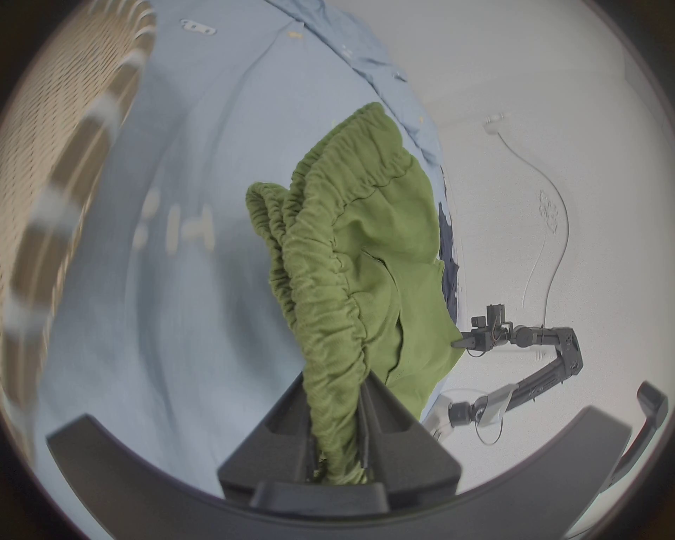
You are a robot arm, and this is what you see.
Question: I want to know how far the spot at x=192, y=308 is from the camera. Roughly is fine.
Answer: 9 cm

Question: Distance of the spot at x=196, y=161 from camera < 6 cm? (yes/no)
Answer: no

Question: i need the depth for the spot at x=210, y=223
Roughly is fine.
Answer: 10 cm

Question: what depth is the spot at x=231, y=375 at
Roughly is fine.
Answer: 10 cm

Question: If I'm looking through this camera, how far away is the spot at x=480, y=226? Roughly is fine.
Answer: 80 cm

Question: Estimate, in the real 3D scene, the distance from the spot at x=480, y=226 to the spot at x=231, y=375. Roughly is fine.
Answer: 113 cm

